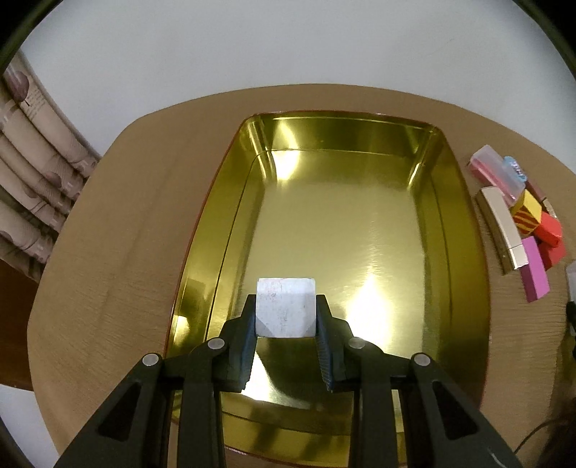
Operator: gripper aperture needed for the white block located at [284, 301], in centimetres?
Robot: 2.9
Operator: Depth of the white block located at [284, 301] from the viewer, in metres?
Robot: 0.107
